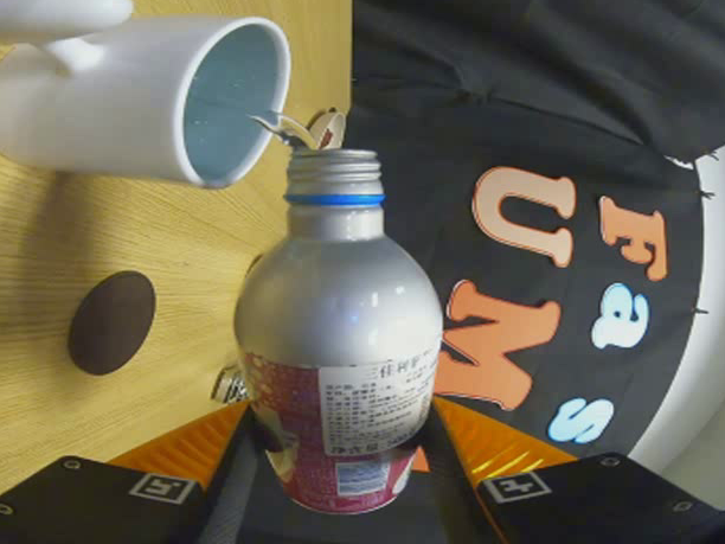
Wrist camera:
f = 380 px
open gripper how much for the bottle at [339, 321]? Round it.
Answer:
6 centimetres
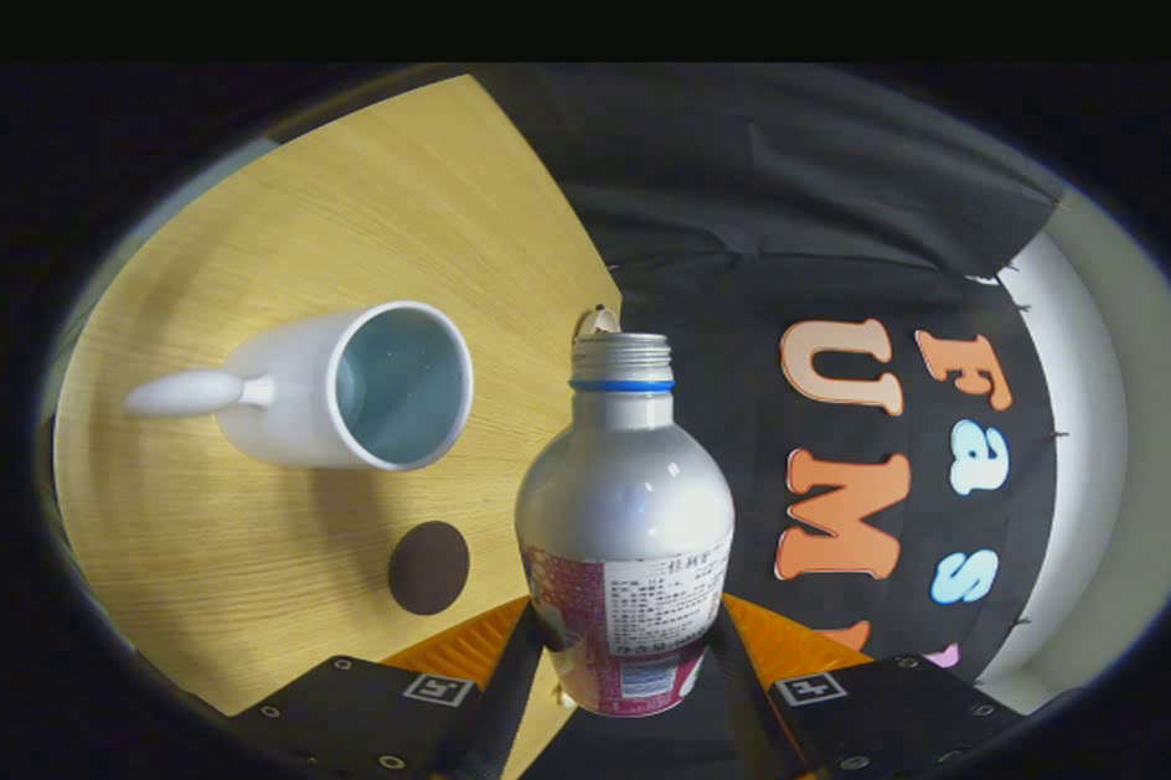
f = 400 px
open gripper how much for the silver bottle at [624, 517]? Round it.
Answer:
6 centimetres
